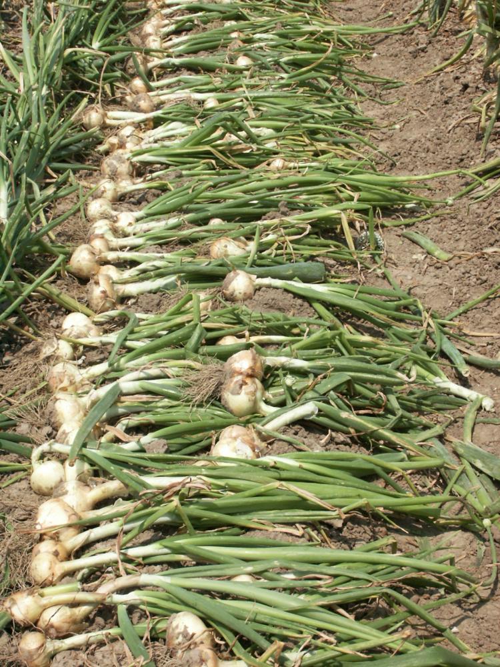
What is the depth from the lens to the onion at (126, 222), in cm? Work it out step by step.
Edge pixels: (115, 221), (136, 221)
Physical size parallel to the image plane ≈ 8.8 cm
Size in the image = 136 − 115 = 21 px
Focal length ≈ 670 px
Depth = focal length × physical size / size in the image = 670 × 8.8 / 21 = 280.8 cm
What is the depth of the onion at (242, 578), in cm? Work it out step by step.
Edge pixels: (231, 578), (254, 579)
Physical size parallel to the image plane ≈ 5.5 cm
Size in the image = √((254 − 231)² + (579 − 578)²) = 23 px
Depth = focal length × physical size / size in the image = 670 × 5.5 / 23 = 160.2 cm
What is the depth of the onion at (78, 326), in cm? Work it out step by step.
Edge pixels: (61, 331), (99, 329)
Physical size parallel to the image plane ≈ 13.9 cm
Size in the image = √((99 − 61)² + (331 − 329)²) = 38 px
Depth = focal length × physical size / size in the image = 670 × 13.9 / 38 = 245.1 cm
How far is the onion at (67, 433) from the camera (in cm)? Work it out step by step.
Edge pixels: (75, 422), (64, 444)
Physical size parallel to the image plane ≈ 7.5 cm
Size in the image = √((75 − 64)² + (444 − 422)²) = 25 px
Depth = focal length × physical size / size in the image = 670 × 7.5 / 25 = 201.0 cm
